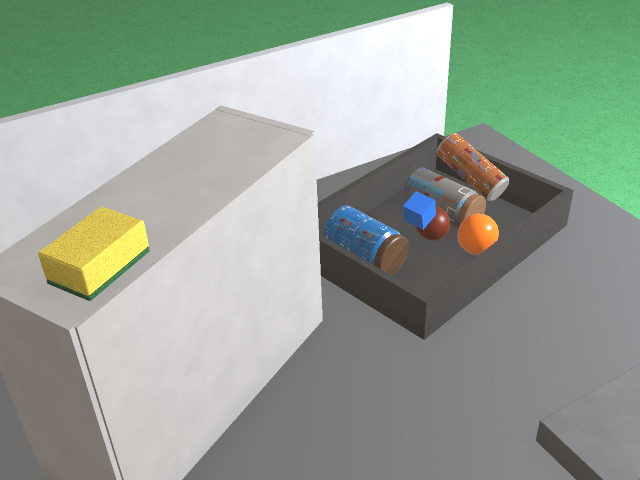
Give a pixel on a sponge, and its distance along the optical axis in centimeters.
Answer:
(94, 253), 74.8 centimeters

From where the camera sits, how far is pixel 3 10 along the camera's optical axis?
4397 mm

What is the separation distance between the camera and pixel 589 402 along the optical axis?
3.288 feet

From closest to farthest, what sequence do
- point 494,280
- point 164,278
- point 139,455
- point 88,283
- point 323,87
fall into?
point 88,283, point 164,278, point 139,455, point 494,280, point 323,87

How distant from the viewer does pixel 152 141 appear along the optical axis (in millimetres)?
1464

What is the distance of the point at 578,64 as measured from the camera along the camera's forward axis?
3570mm

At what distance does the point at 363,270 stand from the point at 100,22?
11.434ft

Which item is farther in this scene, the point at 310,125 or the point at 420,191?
the point at 310,125

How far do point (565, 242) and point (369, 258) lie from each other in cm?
36.1

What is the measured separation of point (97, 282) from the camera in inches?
29.67

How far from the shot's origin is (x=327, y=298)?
124.3cm

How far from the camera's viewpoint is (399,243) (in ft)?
4.089

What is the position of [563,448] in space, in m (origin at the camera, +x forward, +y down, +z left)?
(0.957, 0.259, -0.302)

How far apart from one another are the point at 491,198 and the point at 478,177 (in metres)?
0.044

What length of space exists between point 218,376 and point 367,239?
1.245 ft

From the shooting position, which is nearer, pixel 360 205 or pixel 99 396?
pixel 99 396

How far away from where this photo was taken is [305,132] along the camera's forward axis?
100.6cm

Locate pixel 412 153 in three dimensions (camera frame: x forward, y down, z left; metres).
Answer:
(1.454, -0.163, -0.175)

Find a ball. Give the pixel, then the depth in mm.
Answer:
[436,226], 1312 mm
